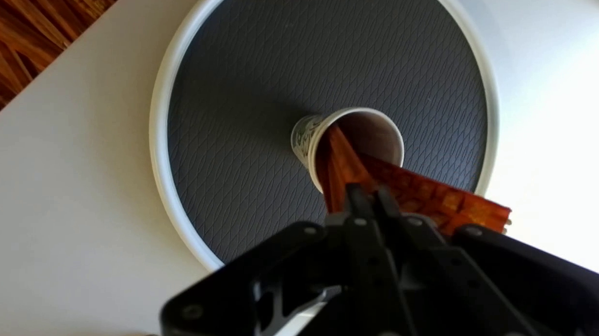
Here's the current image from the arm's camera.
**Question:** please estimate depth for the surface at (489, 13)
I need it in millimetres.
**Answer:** About 498 mm

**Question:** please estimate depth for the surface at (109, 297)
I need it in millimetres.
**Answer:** About 402 mm

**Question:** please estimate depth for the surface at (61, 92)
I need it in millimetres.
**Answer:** About 367 mm

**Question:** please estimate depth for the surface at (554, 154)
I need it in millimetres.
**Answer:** About 565 mm

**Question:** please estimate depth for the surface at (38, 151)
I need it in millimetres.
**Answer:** About 367 mm

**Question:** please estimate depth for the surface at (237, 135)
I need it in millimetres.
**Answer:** About 404 mm

